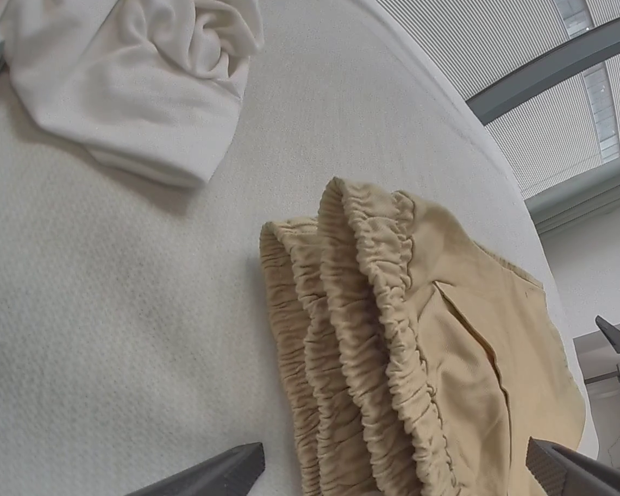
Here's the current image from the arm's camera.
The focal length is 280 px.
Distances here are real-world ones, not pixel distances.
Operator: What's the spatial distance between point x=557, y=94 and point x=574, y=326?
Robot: 1.388 m
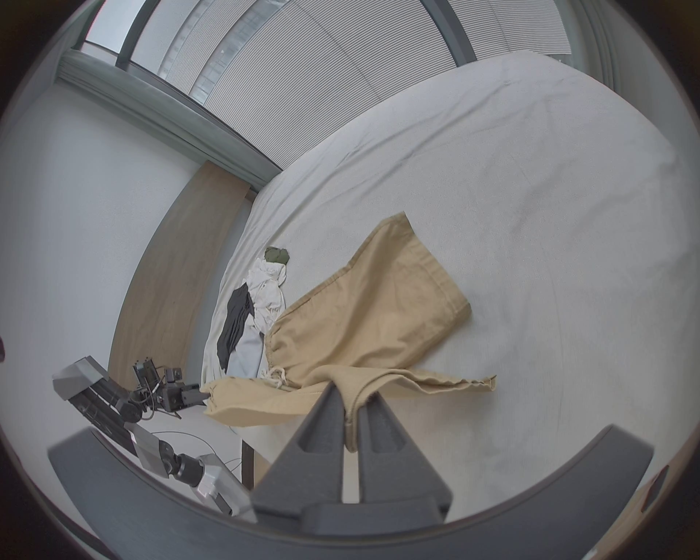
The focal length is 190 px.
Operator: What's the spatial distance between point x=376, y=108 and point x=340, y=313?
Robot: 0.988 m
